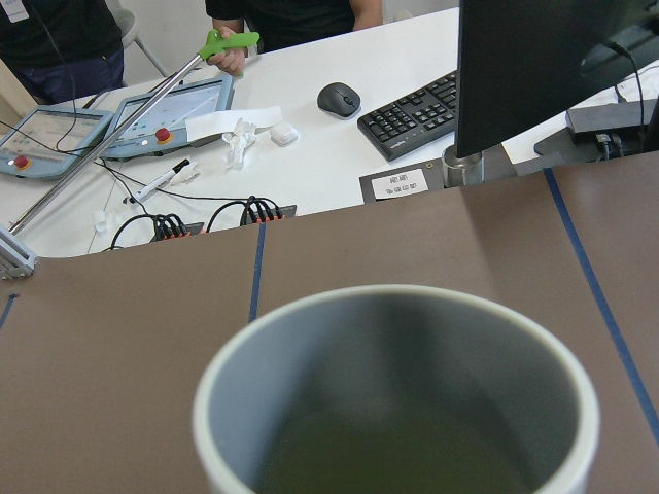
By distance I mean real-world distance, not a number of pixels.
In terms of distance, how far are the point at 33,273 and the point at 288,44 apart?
93.6 cm

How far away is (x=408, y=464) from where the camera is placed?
0.511ft

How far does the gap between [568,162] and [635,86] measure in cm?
21.6

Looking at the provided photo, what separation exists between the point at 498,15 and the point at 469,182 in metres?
0.229

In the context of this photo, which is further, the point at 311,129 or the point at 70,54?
the point at 70,54

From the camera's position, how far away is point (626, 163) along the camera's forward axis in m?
0.615

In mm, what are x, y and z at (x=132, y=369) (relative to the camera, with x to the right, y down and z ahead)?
(-249, 156, 597)

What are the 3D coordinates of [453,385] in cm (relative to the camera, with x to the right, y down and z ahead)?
(3.9, 4.4, 15.0)

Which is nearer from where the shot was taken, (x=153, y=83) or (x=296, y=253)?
(x=296, y=253)

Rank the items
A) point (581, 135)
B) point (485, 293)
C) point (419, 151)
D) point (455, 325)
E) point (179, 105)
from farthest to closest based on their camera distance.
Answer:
point (179, 105)
point (419, 151)
point (581, 135)
point (485, 293)
point (455, 325)

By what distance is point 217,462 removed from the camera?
0.341ft

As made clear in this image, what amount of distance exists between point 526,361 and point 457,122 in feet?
1.690

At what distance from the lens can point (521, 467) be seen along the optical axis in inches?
5.16

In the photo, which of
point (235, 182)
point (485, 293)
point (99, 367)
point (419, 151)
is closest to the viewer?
point (485, 293)

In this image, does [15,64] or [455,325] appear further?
[15,64]

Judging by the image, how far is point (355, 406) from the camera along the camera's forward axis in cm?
16.1

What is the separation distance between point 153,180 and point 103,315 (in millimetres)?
392

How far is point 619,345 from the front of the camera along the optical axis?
1.572 ft

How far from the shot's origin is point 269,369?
140 millimetres

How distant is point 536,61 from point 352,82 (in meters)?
0.538

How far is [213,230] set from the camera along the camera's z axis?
85.8 cm

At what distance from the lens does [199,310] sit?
63.1cm

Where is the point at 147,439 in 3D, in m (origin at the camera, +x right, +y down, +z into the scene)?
(-0.206, 0.219, 0.534)
